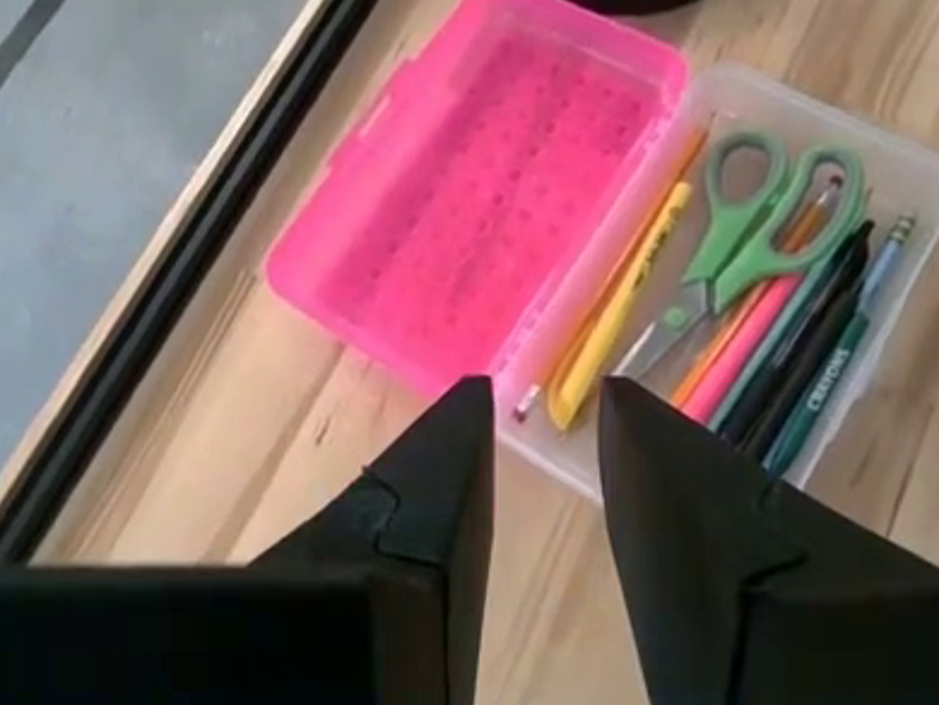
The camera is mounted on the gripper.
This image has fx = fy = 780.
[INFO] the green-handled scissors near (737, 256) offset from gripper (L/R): right: 0.110 meters
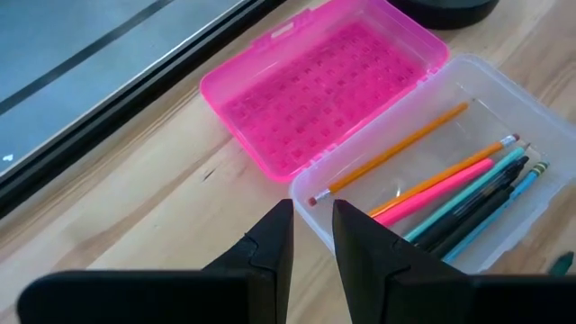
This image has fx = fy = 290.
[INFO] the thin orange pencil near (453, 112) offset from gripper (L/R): right: 0.147 meters
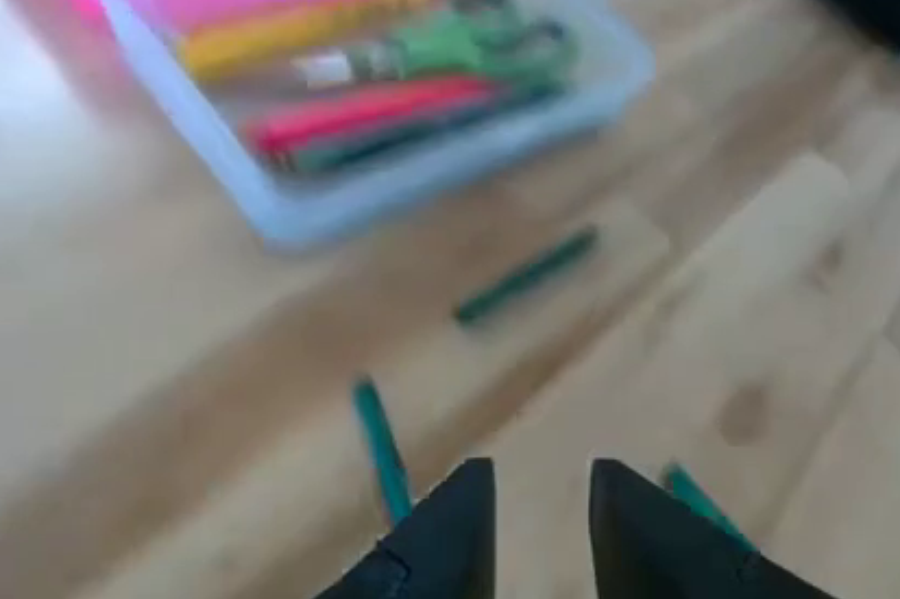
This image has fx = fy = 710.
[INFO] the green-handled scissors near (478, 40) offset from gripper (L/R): left: 0.015 meters
